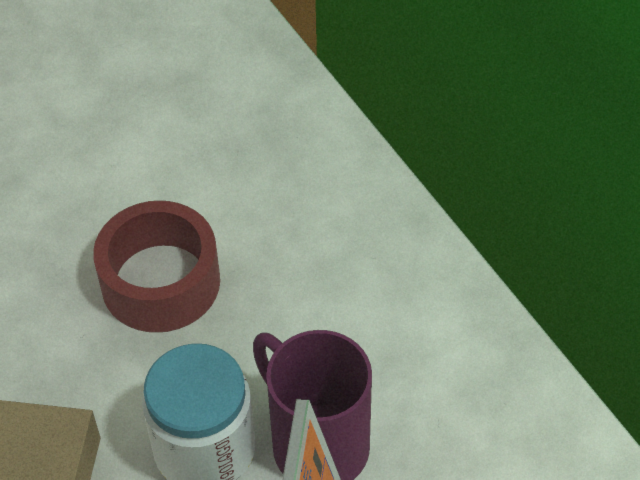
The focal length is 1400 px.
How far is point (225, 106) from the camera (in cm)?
128.7
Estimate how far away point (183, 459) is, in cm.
101.1
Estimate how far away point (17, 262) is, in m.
1.187
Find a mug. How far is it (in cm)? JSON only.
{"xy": [328, 388], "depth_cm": 107.5}
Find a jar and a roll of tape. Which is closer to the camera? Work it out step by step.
Jar: at (199, 414), depth ≈ 98.6 cm
Roll of tape: at (150, 233), depth ≈ 117.8 cm
Depths: 98.6 < 117.8
Closer: jar
